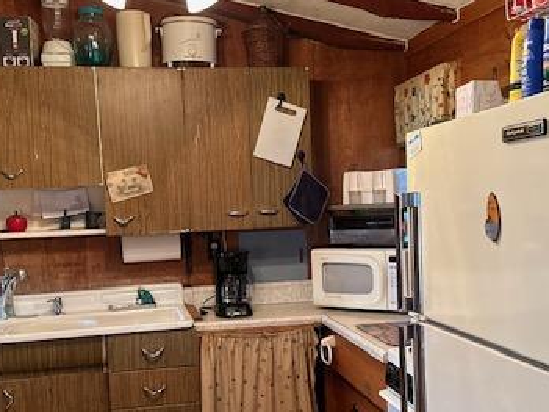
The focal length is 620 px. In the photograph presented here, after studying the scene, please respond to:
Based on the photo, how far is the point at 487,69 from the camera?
267 cm

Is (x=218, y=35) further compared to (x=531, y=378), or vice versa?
(x=218, y=35)

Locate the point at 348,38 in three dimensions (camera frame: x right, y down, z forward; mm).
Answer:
(405, -918, 3462)

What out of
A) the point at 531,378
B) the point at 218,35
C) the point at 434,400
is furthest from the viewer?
the point at 218,35

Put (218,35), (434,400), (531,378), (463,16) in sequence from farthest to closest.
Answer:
(218,35), (463,16), (434,400), (531,378)

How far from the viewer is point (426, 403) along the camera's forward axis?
1.66 m

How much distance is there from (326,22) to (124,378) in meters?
2.09

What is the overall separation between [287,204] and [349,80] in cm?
87

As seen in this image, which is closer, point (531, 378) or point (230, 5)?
point (531, 378)

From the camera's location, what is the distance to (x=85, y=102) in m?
2.97

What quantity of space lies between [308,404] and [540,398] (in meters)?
1.91

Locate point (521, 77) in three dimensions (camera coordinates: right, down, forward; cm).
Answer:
(53, -28, 135)

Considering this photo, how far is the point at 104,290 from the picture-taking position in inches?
128

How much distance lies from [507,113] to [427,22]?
2.09 metres

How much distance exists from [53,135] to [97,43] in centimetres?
50

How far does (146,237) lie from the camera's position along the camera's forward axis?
3286mm

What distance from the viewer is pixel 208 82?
3.10m

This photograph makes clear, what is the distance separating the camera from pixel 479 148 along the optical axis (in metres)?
1.34

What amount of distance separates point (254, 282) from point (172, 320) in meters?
0.69

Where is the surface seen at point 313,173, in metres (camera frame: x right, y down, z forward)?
(0.22, -0.18, 3.47)

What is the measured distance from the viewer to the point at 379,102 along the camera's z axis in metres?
3.57

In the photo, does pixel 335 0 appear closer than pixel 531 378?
No

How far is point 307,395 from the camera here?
2935 mm
